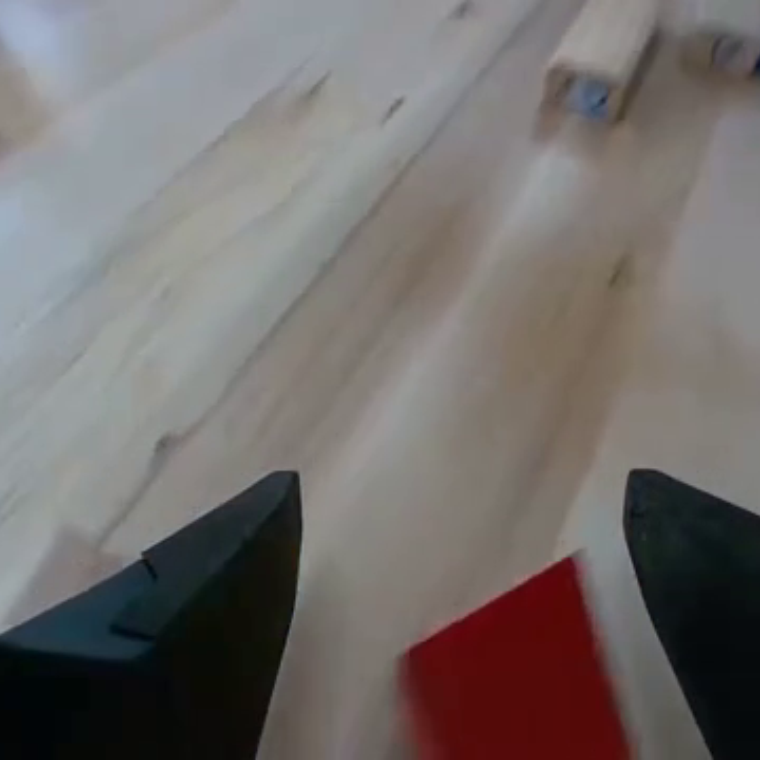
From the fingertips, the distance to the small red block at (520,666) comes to 2.9cm.
